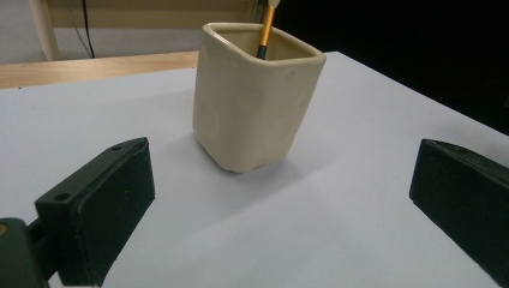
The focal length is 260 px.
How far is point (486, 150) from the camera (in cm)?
38.6
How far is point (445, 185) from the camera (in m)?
0.079
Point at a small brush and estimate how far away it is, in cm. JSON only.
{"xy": [264, 47], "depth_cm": 23.5}
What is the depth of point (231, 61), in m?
0.178
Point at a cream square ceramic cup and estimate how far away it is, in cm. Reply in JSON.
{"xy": [253, 91], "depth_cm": 17.9}
